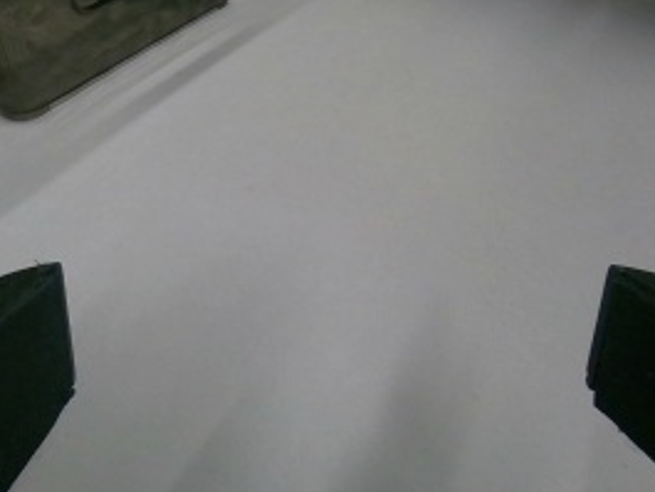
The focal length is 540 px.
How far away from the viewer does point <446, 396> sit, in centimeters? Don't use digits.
Fifteen centimetres.
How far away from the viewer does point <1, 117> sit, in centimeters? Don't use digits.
Twenty centimetres.
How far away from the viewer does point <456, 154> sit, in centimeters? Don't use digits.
Twenty-three centimetres.
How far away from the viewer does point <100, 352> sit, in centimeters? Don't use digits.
Fourteen centimetres.
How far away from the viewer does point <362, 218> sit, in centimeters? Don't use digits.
Twenty centimetres.
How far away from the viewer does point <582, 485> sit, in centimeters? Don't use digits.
Fourteen centimetres.
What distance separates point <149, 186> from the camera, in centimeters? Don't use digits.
Nineteen centimetres.
